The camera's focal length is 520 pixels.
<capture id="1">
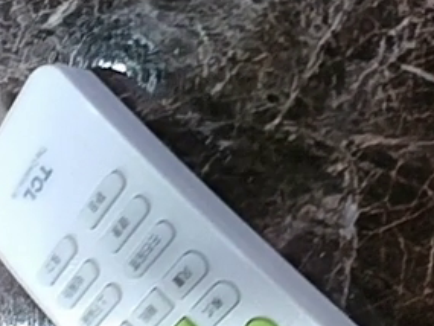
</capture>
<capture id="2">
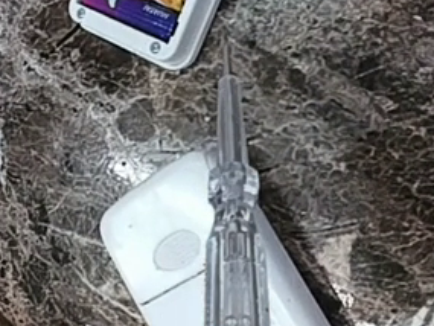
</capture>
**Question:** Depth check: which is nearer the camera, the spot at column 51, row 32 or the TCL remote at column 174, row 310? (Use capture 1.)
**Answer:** The TCL remote at column 174, row 310.

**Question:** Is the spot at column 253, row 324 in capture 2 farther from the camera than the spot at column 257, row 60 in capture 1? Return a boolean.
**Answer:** False

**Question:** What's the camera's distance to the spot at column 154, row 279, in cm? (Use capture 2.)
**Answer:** 17 cm.

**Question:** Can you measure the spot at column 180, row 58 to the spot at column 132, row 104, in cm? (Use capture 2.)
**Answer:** 3 cm.

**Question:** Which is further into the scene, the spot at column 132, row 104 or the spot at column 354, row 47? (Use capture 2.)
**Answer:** The spot at column 132, row 104.

